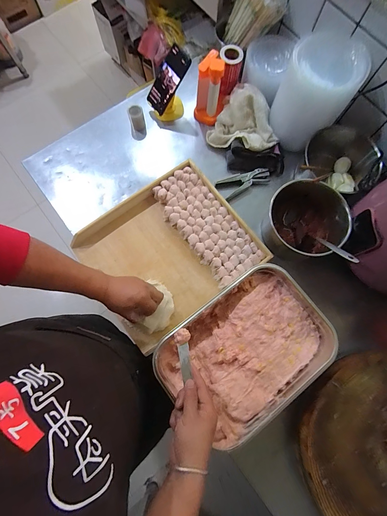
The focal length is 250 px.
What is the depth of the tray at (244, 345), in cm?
55.1
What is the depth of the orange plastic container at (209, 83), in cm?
70.3
